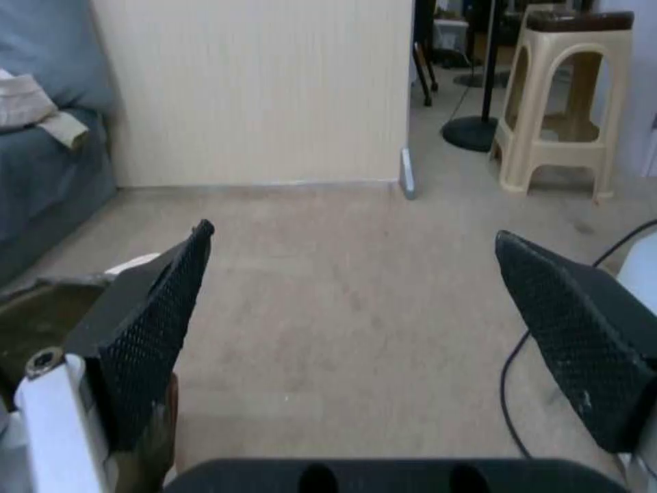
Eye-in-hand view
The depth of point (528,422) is 59.2 cm.
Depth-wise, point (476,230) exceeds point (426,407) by 44.4 cm.
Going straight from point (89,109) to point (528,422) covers 148.1 cm.
